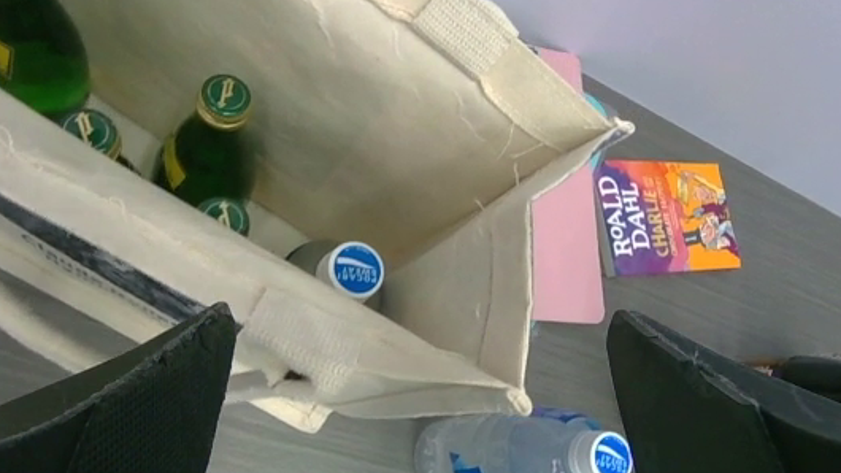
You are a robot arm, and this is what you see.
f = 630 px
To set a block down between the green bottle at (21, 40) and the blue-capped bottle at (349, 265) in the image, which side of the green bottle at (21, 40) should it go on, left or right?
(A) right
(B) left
(A)
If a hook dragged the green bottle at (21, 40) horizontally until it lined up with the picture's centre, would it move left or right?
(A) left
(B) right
(B)
